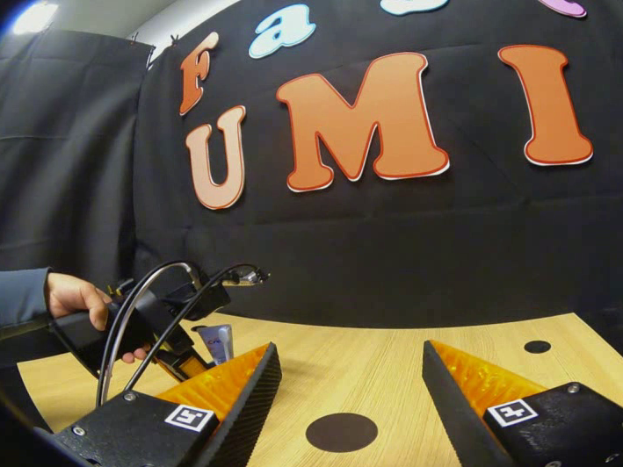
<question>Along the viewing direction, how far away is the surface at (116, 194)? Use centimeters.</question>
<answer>90.9</answer>
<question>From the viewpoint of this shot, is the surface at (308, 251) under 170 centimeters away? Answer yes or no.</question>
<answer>yes</answer>
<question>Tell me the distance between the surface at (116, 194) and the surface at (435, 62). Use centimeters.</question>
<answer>115.6</answer>
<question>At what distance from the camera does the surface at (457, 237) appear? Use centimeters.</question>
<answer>49.3</answer>
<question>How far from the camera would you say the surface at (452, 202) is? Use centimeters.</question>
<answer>48.2</answer>
